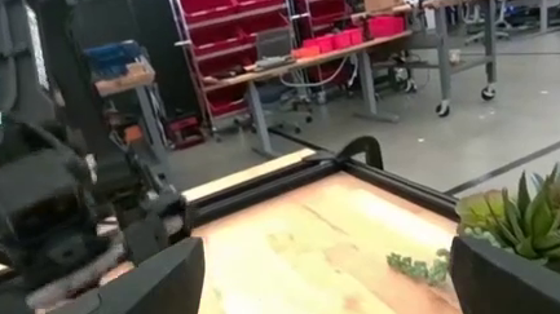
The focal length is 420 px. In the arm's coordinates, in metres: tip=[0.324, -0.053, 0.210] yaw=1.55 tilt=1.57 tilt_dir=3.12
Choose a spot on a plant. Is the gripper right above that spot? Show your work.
Plant: pixel (539, 225)
Where the gripper would land: below the image
Gap right in the image ≈ 0.160 m
Gap up in the image ≈ 0.192 m
Image right, in the arm's axes = (cos(yaw), sin(yaw)) = (cos(1.55), sin(1.55)) = (0.021, 1.000)
Image up, in the arm's axes = (-sin(yaw), cos(yaw)) = (-1.000, 0.021)
Move = gap right × image right + gap up × image up = 0.160 × (0.021, 1.000) + 0.192 × (-1.000, 0.021) = (-0.189, 0.164) m
New position = tip + move = (0.324, -0.053) + (-0.189, 0.164) = (0.135, 0.111) m
Distance to move = √((-0.189)² + 0.164²) = 0.250 m
Lined up (within 0.02 m)? 0.250 ≥ 0.02, so no
